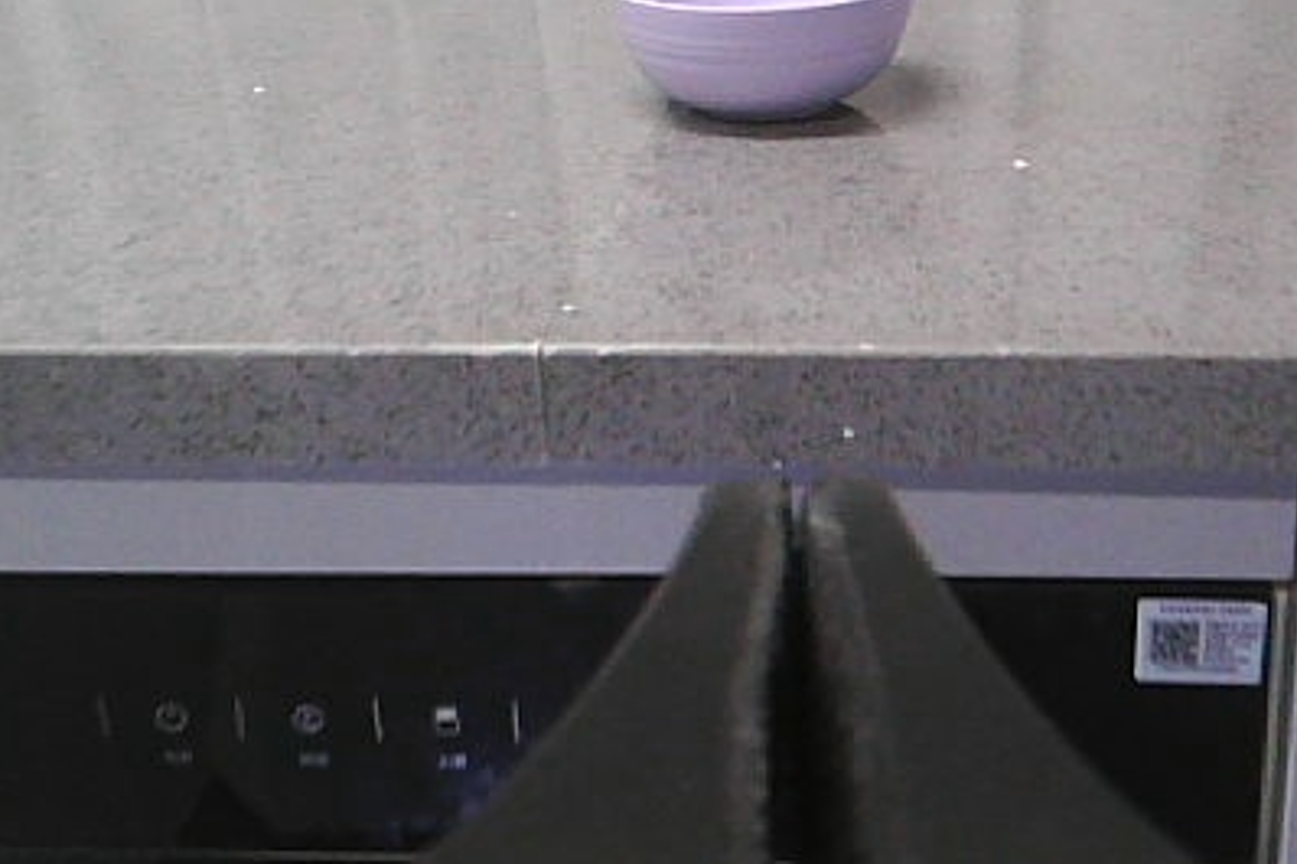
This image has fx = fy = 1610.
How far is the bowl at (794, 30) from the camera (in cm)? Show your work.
True span ≈ 11.2 cm
Endpoints: (624, 30), (901, 30)
Span in pixels = 901 - 624 = 277 px
Distance from the camera = focal length · true span / span in pixels = 1610 · 11.2 / 277 = 65.1 cm
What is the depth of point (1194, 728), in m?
0.513
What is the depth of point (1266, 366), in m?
0.455
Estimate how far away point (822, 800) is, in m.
0.078
